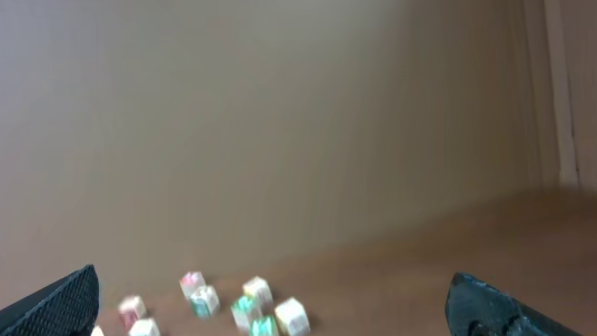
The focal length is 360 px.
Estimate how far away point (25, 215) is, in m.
0.62
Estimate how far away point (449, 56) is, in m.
0.60
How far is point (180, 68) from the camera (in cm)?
58.3
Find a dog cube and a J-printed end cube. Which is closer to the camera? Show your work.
Dog cube: at (290, 313), depth: about 46.0 cm
J-printed end cube: at (191, 280), depth: about 61.5 cm
Compare the depths: 46.0 < 61.5
Closer to the camera: dog cube
